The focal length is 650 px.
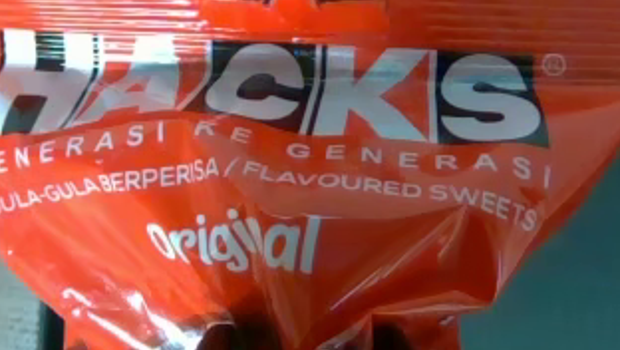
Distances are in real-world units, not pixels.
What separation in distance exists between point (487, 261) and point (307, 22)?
1.62 inches

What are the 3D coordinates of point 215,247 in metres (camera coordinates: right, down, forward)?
(-0.012, 0.009, 0.085)

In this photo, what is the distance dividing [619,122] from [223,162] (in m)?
0.056

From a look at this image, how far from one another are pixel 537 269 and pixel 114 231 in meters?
0.174

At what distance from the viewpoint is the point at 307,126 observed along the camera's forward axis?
0.286 ft

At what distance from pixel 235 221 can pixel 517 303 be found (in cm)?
16.8

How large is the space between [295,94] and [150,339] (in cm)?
3.9

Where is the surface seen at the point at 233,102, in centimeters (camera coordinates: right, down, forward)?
(-1.1, -1.0, 8.9)

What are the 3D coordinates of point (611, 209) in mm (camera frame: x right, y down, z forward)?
(101, 11, 218)

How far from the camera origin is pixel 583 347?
0.742ft

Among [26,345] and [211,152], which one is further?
[26,345]

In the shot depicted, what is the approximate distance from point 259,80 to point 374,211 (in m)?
0.024

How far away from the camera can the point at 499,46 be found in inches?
3.59

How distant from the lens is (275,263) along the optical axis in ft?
0.274

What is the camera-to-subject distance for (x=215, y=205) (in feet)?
0.279

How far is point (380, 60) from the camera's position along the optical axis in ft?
0.299

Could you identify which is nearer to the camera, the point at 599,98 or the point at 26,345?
the point at 599,98

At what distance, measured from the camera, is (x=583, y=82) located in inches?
3.61

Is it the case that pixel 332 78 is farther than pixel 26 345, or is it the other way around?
pixel 26 345

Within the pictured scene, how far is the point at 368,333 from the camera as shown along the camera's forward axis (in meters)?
0.084

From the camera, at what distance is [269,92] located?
0.089 meters
